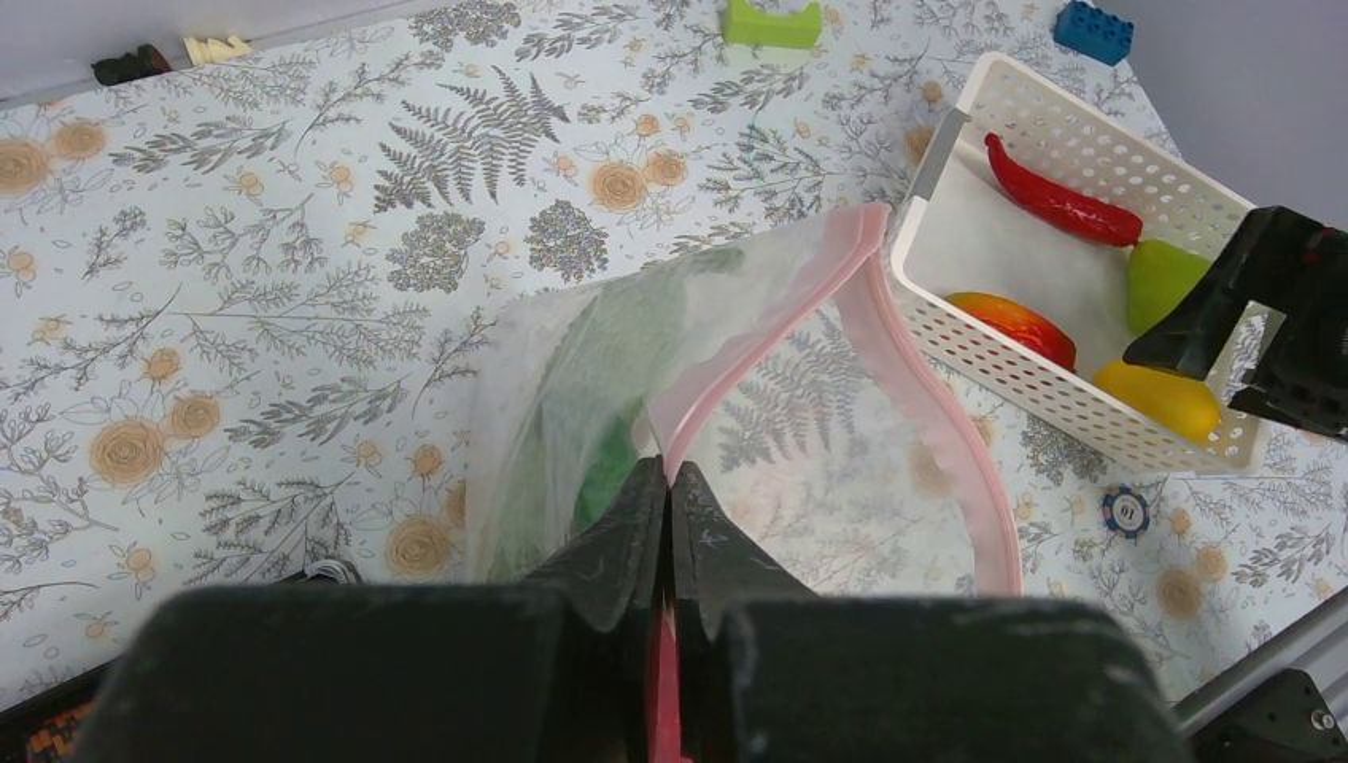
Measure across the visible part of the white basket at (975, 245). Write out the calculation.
True span ~ 21.7 cm
Edges: (1032, 411), (1177, 161)
Span in pixels = sqrt((1177 - 1032)**2 + (411 - 161)**2) = 289 px
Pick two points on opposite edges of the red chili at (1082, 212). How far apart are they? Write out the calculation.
True span ~ 13.9 cm
Edges: (989, 160), (1134, 242)
Span in pixels = sqrt((1134 - 989)**2 + (242 - 160)**2) = 167 px
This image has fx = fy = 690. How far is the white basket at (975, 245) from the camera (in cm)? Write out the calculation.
Depth = focal length * true span / span in pixels = 690 * 21.7 / 289 = 51.8 cm
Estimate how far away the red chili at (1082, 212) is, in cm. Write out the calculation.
Depth = focal length * true span / span in pixels = 690 * 13.9 / 167 = 57.4 cm
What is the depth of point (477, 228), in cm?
48.1
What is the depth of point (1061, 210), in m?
0.551
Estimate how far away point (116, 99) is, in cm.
45.3
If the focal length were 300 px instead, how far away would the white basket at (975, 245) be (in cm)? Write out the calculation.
Depth = focal length * true span / span in pixels = 300 * 21.7 / 289 = 22.5 cm
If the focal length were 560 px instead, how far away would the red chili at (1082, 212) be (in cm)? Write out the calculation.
Depth = focal length * true span / span in pixels = 560 * 13.9 / 167 = 46.6 cm
